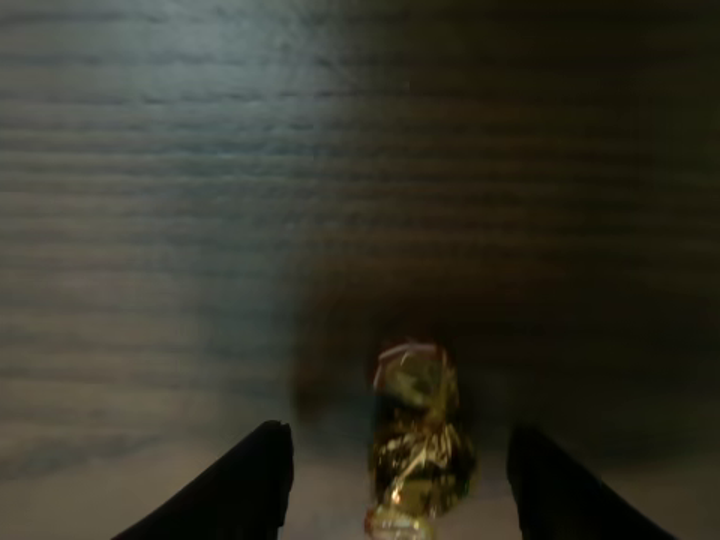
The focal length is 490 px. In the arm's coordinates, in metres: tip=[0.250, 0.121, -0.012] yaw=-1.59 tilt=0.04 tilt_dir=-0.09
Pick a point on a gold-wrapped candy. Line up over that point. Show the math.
Gold-wrapped candy: at (414, 437)
Spot straight below the gripper: (408, 425)
Gap right in the image ≈ 0.002 m
Gap up in the image ≈ 0.004 m
Image right, in the arm's axes = (cos(yaw), sin(yaw)) = (cos(-1.59), sin(-1.59)) = (-0.019, -1.000)
Image up, in the arm's axes = (-sin(yaw), cos(yaw)) = (1.000, -0.019)
Move = gap right × image right + gap up × image up = 0.002 × (-0.019, -1.000) + 0.004 × (1.000, -0.019) = (0.004, -0.002) m
New position = tip + move = (0.250, 0.121) + (0.004, -0.002) = (0.254, 0.119) m
Length of the move = √(0.004² + (-0.002)²) = 0.004 m
Lined up already (within 0.02 m)? 0.004 < 0.02, so yes
